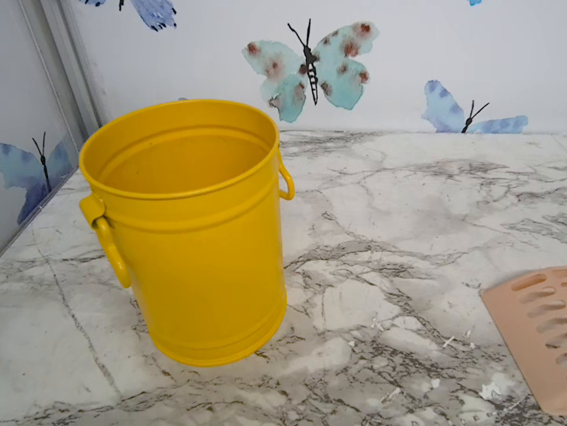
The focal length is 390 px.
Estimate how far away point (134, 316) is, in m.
0.259
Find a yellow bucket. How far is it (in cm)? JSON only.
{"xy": [183, 168], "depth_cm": 24.0}
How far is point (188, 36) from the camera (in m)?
0.436
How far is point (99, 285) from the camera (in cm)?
27.8
